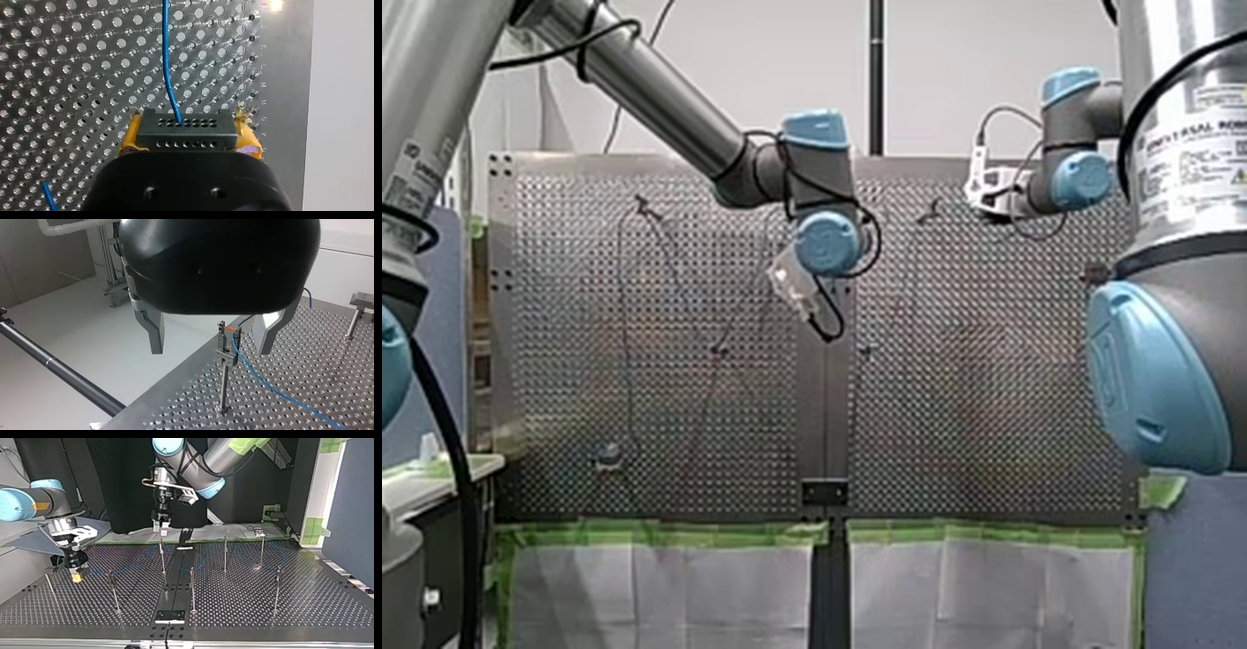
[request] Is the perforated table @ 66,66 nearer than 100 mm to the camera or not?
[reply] No.
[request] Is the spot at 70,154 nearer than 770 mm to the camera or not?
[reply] Yes.
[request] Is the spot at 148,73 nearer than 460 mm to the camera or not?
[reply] Yes.
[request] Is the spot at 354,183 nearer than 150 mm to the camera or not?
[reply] No.
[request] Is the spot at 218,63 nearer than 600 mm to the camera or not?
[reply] Yes.
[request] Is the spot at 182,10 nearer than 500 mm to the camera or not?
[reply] Yes.
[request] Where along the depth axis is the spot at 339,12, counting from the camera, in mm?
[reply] 269 mm or so.
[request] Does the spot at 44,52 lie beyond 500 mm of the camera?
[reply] No.
